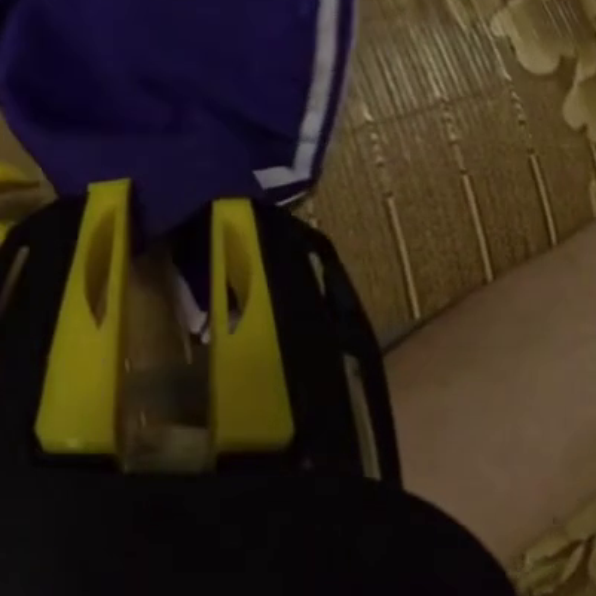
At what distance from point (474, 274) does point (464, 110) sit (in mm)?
103

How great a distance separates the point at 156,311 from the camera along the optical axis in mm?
278

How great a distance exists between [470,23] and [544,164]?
10.5 cm

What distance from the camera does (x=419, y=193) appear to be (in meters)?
0.26

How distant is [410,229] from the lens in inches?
10.27

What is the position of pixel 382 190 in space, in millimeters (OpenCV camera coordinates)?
(55, -65, 258)

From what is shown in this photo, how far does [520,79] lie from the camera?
0.24 metres

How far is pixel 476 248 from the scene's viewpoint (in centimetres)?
26.1

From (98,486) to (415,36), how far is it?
0.961 ft

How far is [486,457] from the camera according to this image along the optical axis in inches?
6.94

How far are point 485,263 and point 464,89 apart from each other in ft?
0.36

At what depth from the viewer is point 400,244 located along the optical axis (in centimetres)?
26.3

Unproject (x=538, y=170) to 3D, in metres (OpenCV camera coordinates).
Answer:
(0.163, -0.073, 0.250)

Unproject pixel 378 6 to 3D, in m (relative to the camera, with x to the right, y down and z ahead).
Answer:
(0.066, -0.189, 0.239)

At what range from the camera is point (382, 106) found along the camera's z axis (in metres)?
0.25

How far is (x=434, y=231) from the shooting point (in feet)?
0.85
